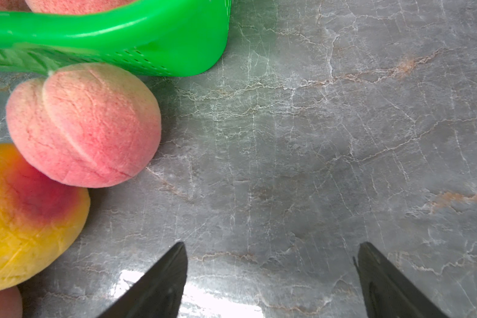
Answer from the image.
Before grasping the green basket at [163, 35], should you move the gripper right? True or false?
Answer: false
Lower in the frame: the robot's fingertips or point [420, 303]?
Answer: point [420, 303]
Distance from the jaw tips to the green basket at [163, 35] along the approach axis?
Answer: approximately 3.5 centimeters
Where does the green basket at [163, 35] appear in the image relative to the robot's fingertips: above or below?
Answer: above
